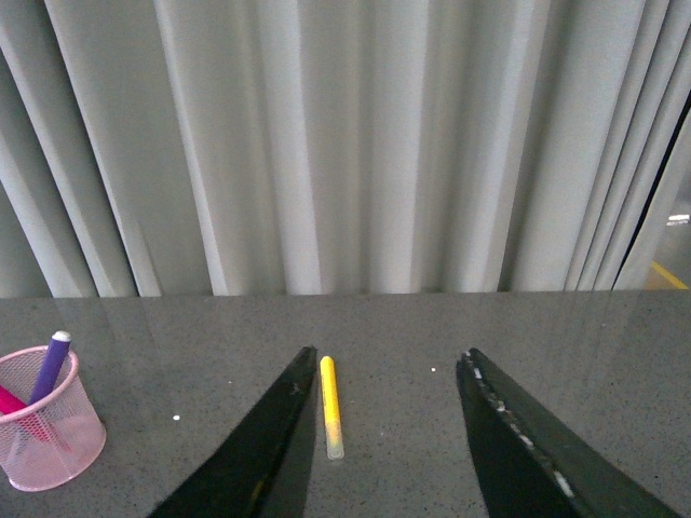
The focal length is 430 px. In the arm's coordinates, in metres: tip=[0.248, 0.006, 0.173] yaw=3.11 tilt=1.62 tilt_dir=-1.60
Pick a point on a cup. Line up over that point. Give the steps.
Cup: pixel (49, 437)
Spot straight below the gripper: below the picture
Gap right in the picture ≈ -0.270 m
Gap up in the picture ≈ 0.177 m
Picture right, in the arm's axes = (cos(yaw), sin(yaw)) = (cos(3.11), sin(3.11)) = (-1.000, 0.032)
Picture up, in the arm's axes = (-sin(yaw), cos(yaw)) = (-0.032, -1.000)
Move = gap right · picture right + gap up · picture up = -0.270 · (-1.000, 0.032) + 0.177 · (-0.032, -1.000) = (0.264, -0.186) m
Target = tip + move = (0.248, 0.006) + (0.264, -0.186) = (0.512, -0.180) m
Length of the move = √(0.264² + (-0.186)²) = 0.323 m
Already lined up (within 0.02 m)? 0.323 ≥ 0.02, so no
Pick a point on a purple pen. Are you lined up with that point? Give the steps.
Purple pen: pixel (50, 368)
Spot straight below the gripper: below the picture
Gap right in the picture ≈ -0.284 m
Gap up in the picture ≈ 0.222 m
Picture right, in the arm's axes = (cos(yaw), sin(yaw)) = (cos(3.11), sin(3.11)) = (-1.000, 0.032)
Picture up, in the arm's axes = (-sin(yaw), cos(yaw)) = (-0.032, -1.000)
Move = gap right · picture right + gap up · picture up = -0.284 · (-1.000, 0.032) + 0.222 · (-0.032, -1.000) = (0.277, -0.231) m
Target = tip + move = (0.248, 0.006) + (0.277, -0.231) = (0.525, -0.225) m
Length of the move = √(0.277² + (-0.231)²) = 0.361 m
Lined up (within 0.02 m)? 0.361 ≥ 0.02, so no
